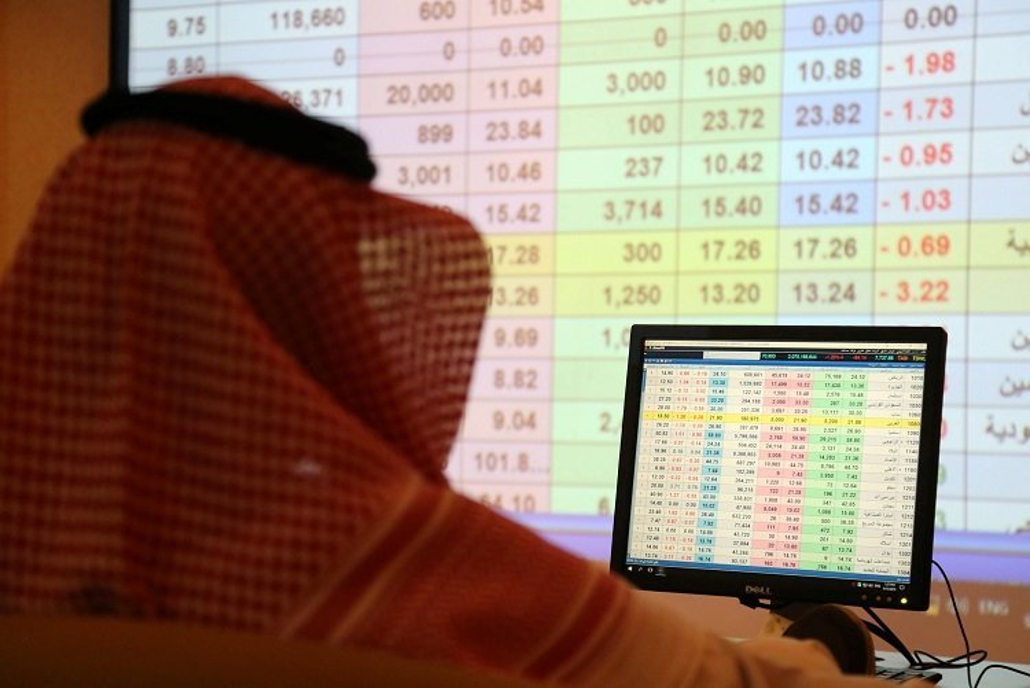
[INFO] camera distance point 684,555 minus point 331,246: 0.83 m
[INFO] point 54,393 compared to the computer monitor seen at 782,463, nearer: Point 54,393
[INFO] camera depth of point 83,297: 1.38 m
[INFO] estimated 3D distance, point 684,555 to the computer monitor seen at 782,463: 0.17 m
